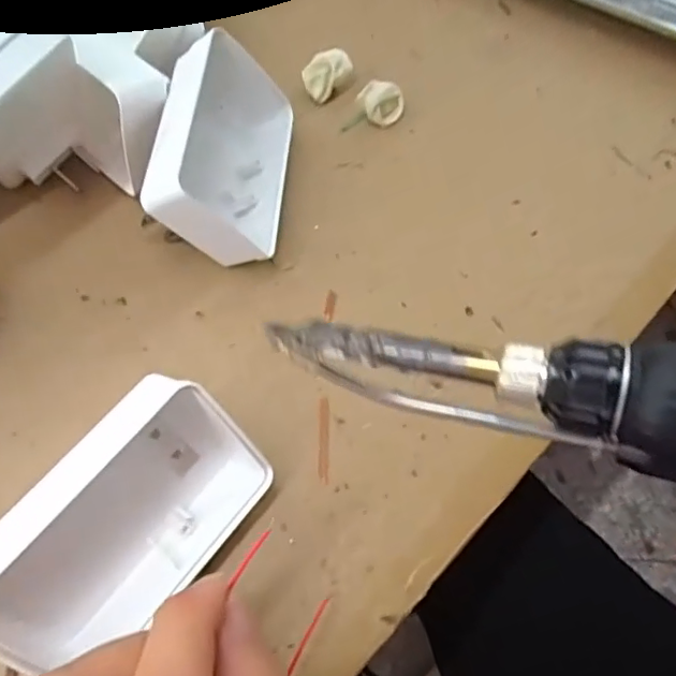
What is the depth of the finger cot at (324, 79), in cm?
31.0
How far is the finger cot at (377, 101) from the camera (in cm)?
30.3
